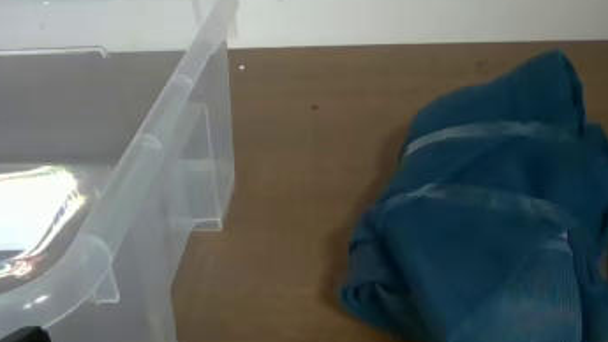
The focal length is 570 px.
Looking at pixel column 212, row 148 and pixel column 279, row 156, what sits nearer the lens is pixel column 212, row 148.
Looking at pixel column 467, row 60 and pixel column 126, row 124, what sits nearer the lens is pixel column 126, row 124.
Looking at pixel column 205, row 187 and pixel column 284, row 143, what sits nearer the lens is pixel column 205, row 187.
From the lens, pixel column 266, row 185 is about 41.3 centimetres away.
